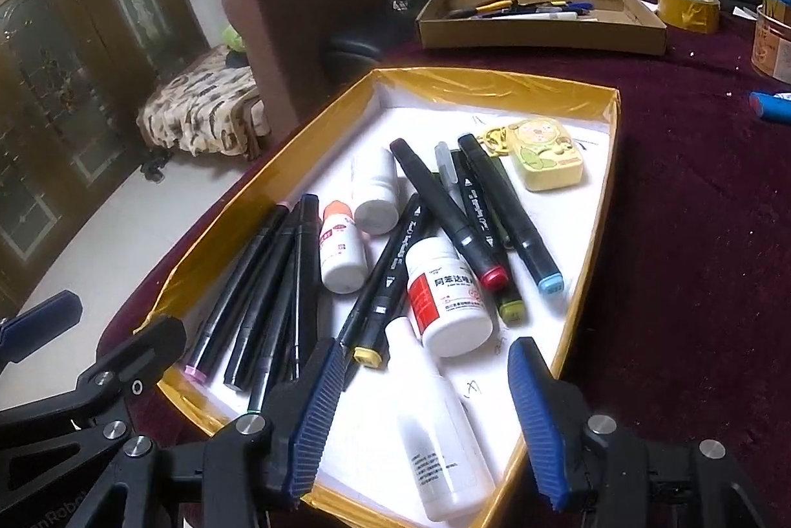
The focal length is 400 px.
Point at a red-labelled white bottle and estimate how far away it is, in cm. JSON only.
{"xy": [451, 301], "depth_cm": 17.8}
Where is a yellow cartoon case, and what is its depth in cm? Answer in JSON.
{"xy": [547, 153], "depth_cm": 25.7}
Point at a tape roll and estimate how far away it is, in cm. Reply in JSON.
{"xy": [686, 3], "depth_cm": 40.1}
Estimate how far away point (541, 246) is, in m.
0.197
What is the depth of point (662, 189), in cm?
24.2
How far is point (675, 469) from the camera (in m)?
0.062
